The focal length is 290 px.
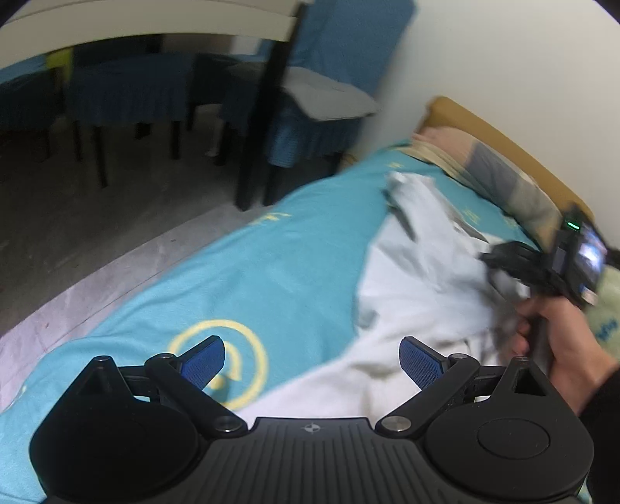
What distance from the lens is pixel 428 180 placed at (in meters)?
0.469

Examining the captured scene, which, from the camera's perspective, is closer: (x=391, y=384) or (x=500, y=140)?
(x=391, y=384)

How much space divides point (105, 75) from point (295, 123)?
0.610m

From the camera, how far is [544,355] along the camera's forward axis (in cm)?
23.0

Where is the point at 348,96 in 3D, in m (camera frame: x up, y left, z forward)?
(0.577, -0.116, 0.832)

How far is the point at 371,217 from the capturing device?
40.6 cm

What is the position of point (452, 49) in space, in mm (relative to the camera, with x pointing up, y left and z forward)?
(891, -560, 805)

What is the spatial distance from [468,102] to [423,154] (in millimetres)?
548

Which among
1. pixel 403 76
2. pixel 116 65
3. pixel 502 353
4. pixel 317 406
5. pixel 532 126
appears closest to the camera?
pixel 317 406

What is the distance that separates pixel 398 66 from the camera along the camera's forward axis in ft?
3.184

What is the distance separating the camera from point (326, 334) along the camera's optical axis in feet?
0.816

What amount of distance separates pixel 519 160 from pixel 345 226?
0.904 m

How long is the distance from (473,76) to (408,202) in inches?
37.31

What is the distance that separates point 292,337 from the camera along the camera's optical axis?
237mm

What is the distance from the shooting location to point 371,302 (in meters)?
0.284

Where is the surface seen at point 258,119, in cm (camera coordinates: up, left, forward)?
(43.2, 16.0, 74.0)

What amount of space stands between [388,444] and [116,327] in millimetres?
233

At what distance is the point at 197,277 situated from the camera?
0.257 metres

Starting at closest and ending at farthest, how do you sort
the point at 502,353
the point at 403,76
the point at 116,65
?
the point at 502,353 → the point at 116,65 → the point at 403,76

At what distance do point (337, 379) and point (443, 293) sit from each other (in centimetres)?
17.1

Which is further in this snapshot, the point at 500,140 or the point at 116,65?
the point at 500,140

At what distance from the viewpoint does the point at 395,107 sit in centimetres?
107.3

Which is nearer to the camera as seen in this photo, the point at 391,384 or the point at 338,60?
the point at 391,384
